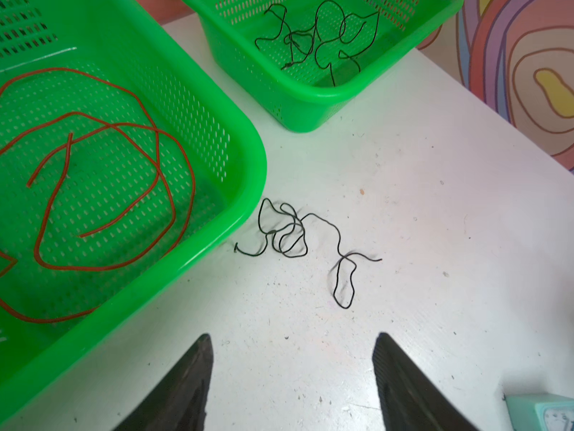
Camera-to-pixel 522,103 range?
43.0 centimetres

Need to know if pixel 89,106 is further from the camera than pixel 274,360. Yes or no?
yes

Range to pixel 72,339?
13.4 centimetres

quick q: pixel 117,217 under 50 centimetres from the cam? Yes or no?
yes

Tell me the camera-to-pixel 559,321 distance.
28.6 centimetres

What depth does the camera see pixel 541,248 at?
32.2 centimetres

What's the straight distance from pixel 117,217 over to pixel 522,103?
66.2 centimetres

